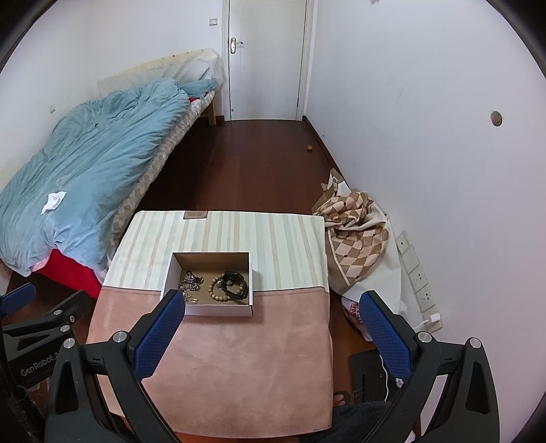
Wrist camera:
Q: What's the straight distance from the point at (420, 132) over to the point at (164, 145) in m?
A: Approx. 1.17 metres.
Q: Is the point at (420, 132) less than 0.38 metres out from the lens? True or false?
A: False.
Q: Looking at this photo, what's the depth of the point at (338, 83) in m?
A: Approx. 1.24 metres.
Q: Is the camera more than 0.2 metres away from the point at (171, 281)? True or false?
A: True.
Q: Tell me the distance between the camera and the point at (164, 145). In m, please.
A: Approx. 0.92 metres.
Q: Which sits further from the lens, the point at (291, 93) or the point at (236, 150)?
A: The point at (291, 93).
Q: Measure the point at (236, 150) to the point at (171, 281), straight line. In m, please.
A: Approx. 1.57 metres.
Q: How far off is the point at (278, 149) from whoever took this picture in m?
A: Approx. 1.77 metres.
